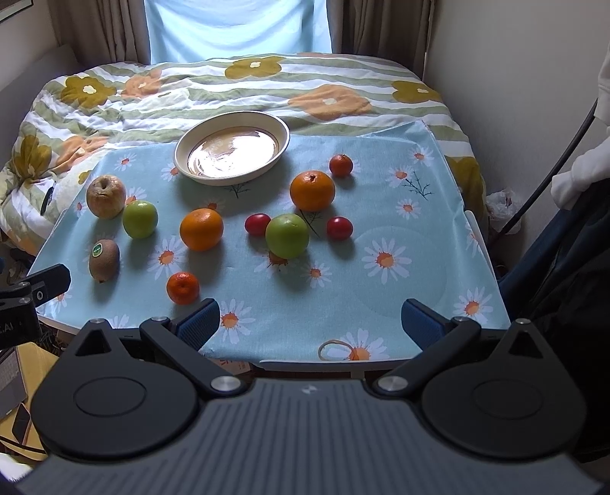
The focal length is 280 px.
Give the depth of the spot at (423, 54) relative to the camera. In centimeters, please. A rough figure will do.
Approx. 124 centimeters
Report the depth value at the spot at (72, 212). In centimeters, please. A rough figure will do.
Approx. 37 centimeters
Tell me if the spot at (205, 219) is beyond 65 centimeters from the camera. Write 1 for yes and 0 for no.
0
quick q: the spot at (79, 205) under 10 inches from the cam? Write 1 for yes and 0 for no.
0
